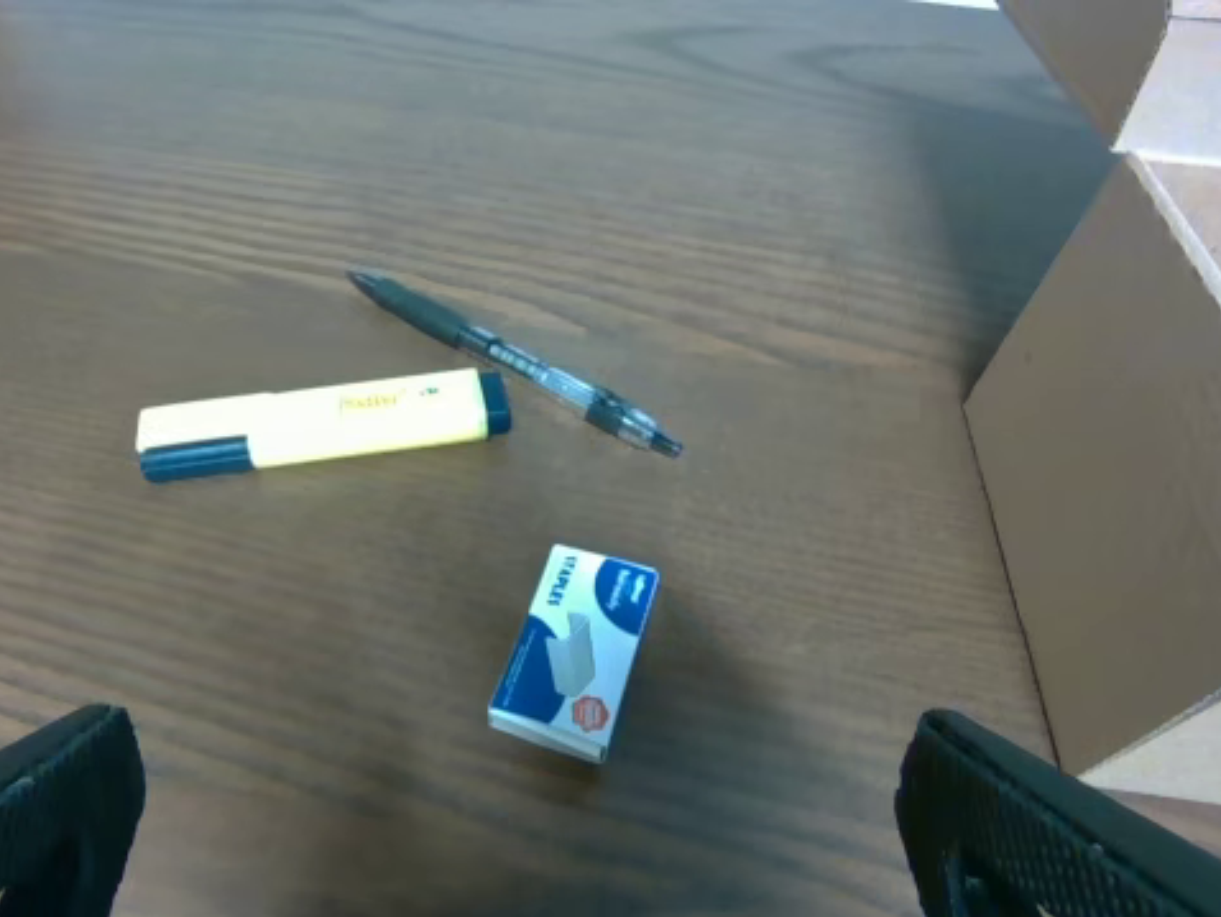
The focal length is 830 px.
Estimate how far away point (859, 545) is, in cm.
25.5
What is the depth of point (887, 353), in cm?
30.8
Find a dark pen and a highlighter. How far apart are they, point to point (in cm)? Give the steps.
Dark pen: at (601, 407), depth ~ 28.0 cm
Highlighter: at (266, 430), depth ~ 25.9 cm
Difference across the image ~ 10.7 cm
Depth difference = 28.0 - 25.9 = 2.1 cm
Distance = sqrt(difference across the image**2 + depth difference**2) = sqrt(10.7**2 + 2.1**2) = 10.9 cm
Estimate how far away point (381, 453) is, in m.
0.27
